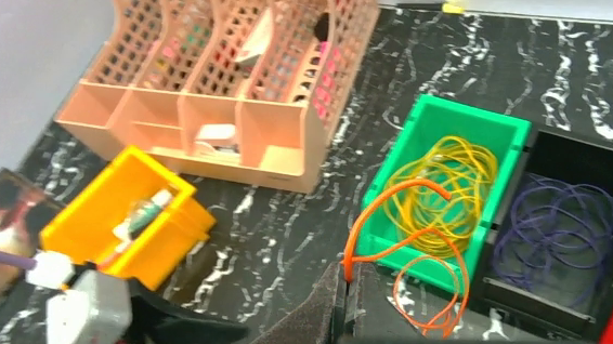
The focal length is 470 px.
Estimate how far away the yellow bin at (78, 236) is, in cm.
53.4
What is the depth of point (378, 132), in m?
0.595
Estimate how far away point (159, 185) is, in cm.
58.5
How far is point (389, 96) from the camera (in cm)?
61.8
